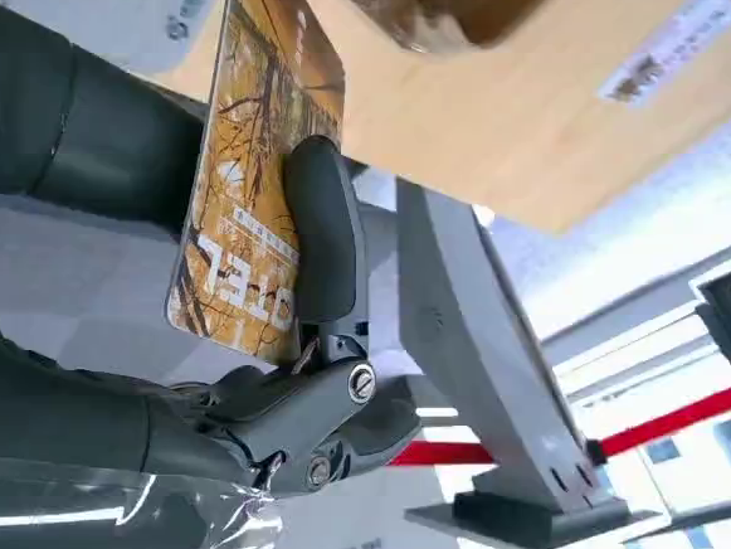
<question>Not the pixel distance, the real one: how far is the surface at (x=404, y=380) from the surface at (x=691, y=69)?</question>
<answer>315.4 centimeters</answer>
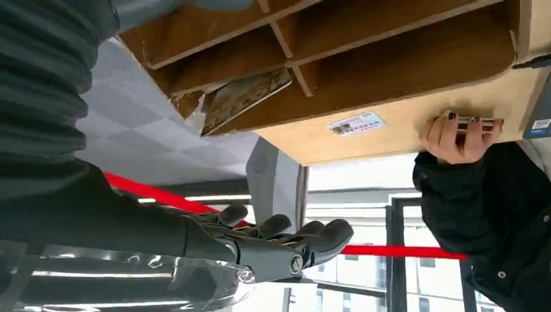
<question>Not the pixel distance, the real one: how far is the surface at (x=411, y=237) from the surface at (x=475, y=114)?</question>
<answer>367.0 centimeters</answer>
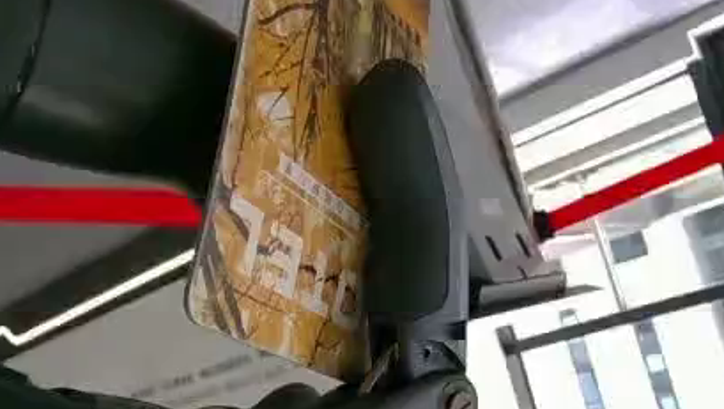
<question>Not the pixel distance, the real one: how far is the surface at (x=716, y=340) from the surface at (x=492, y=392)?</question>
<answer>112.4 centimeters</answer>
